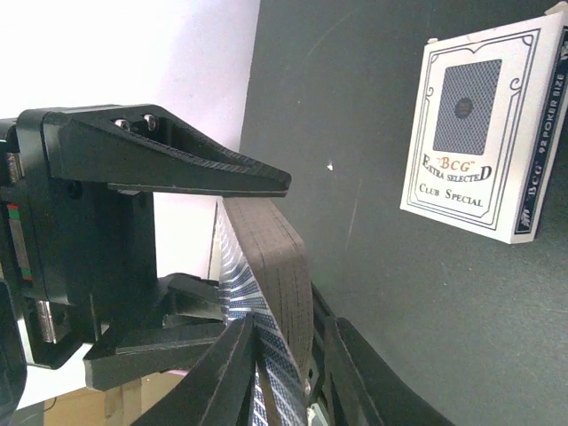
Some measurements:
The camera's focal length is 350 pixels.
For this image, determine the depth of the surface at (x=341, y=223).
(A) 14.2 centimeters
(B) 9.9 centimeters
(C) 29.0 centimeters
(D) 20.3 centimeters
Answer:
(C) 29.0 centimeters
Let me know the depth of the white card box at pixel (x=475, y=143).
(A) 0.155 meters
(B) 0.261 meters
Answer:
(A) 0.155 meters
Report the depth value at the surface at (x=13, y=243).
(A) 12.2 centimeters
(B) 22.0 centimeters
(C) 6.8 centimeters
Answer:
(A) 12.2 centimeters
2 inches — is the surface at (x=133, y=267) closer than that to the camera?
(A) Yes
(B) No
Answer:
(B) No
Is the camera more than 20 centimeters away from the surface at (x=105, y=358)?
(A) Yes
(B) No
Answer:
(B) No
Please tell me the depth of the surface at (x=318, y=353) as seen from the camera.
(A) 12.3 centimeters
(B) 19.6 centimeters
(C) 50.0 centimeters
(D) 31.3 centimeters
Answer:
(D) 31.3 centimeters
